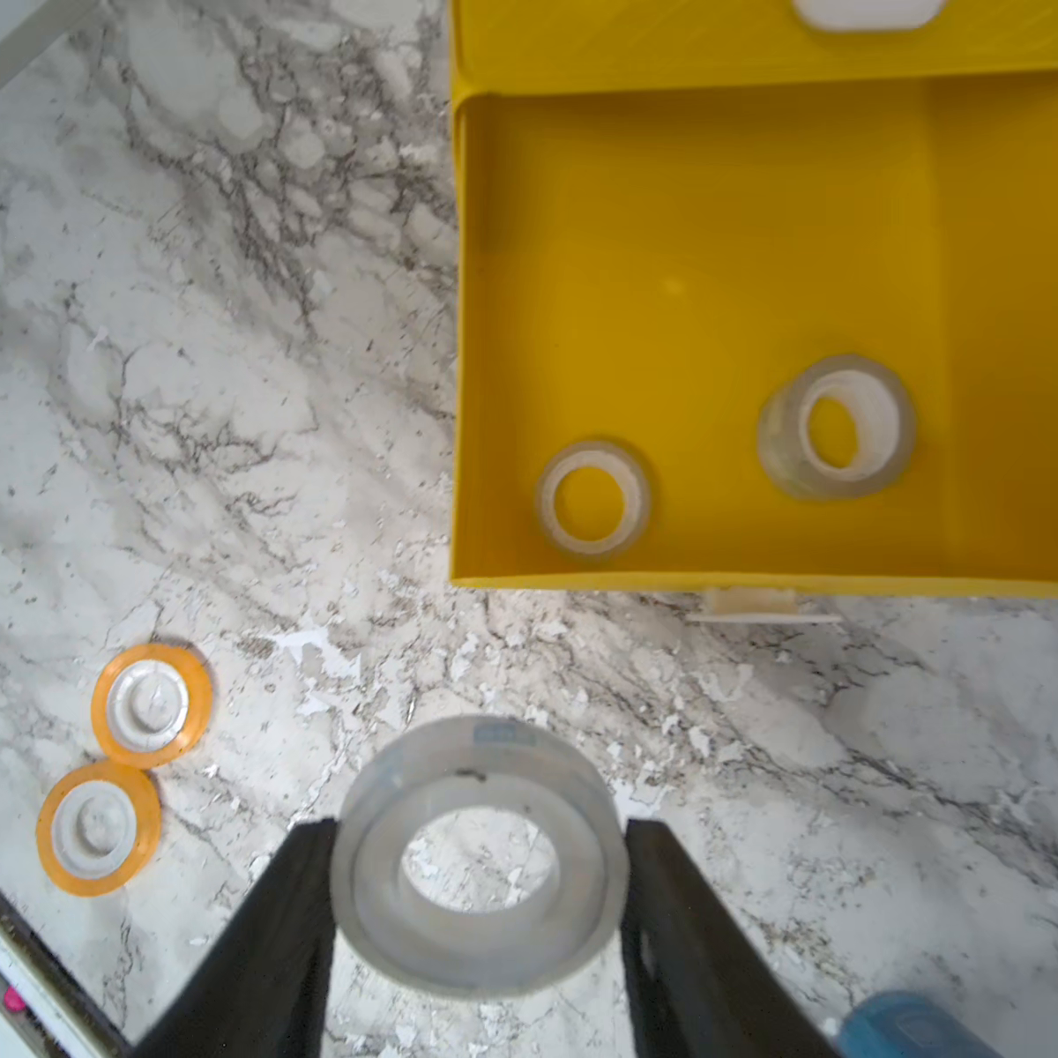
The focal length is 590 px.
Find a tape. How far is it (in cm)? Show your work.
Pixel: (151, 711)
Edge pixels: (92, 707), (211, 707)
Apparent span = 211 - 92 = 119 px
Physical span ≈ 5.6 cm
Depth = focal length * physical span / apparent span = 590 * 5.6 / 119 = 27.8 cm
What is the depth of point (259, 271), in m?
0.32
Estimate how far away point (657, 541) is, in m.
0.22
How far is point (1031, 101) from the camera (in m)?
0.19
